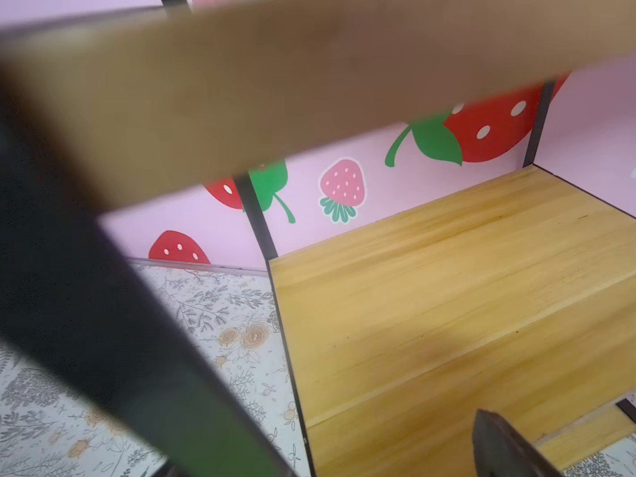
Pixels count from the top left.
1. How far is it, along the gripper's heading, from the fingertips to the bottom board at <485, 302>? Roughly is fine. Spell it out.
five inches
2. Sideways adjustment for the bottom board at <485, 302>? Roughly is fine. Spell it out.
right four inches
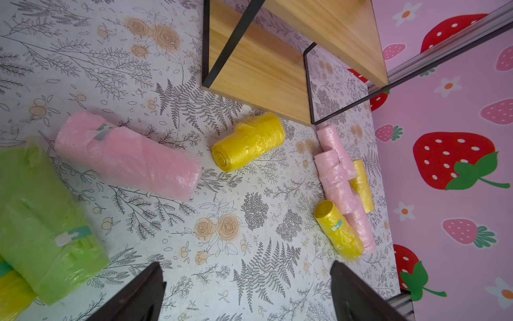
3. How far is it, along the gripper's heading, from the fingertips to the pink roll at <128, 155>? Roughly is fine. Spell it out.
five inches
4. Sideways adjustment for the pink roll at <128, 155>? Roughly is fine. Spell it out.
left five inches
